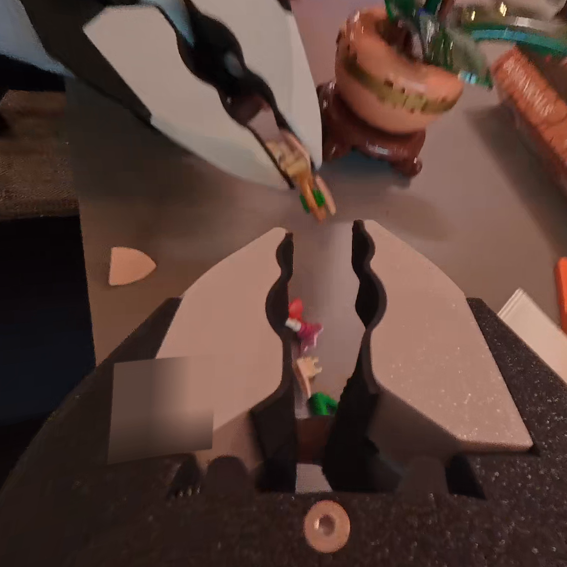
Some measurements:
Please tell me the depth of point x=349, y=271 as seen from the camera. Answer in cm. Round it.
21 centimeters
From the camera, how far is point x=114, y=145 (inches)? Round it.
8 inches
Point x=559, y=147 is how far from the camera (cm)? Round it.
27 centimeters
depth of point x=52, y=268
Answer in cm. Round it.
31 centimeters
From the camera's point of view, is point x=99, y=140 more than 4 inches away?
Yes
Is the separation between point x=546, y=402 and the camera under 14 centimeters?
Yes
